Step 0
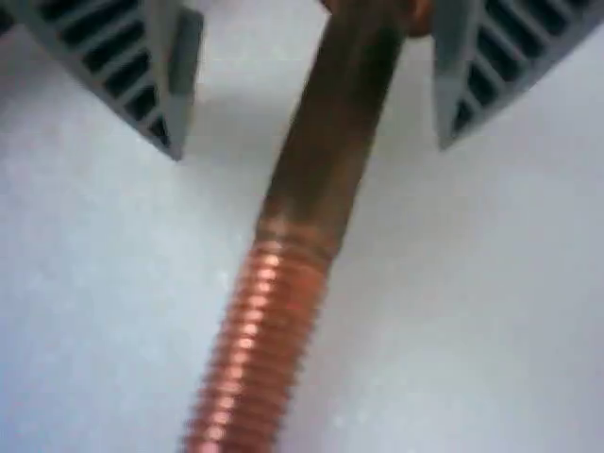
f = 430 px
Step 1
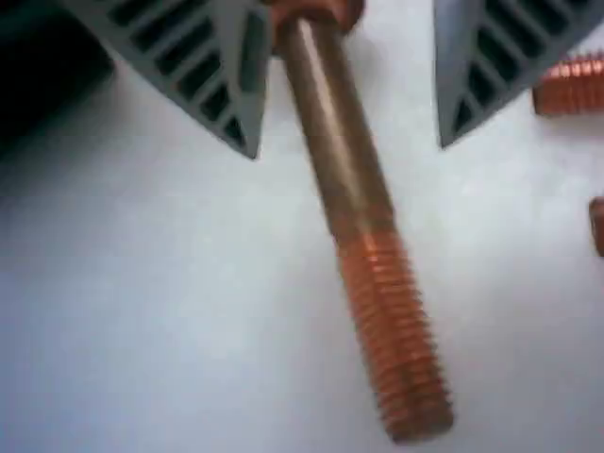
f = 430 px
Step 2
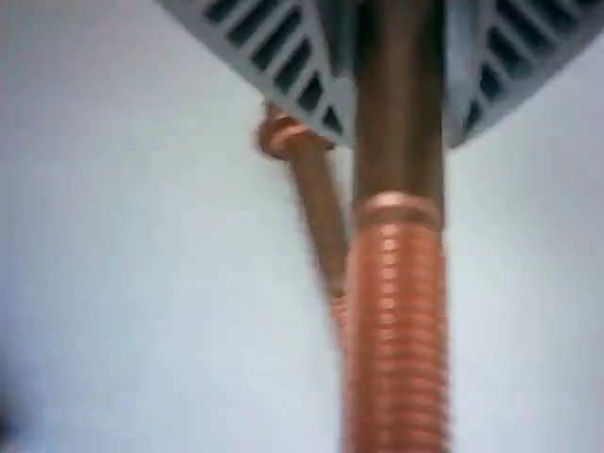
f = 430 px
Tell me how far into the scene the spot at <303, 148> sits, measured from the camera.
Approximately 20.2 cm.
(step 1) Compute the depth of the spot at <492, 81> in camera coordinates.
8.7 cm or so.
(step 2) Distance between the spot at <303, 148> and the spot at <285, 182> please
About 2.8 cm apart.
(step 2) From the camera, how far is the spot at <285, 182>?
Roughly 22.5 cm from the viewpoint.
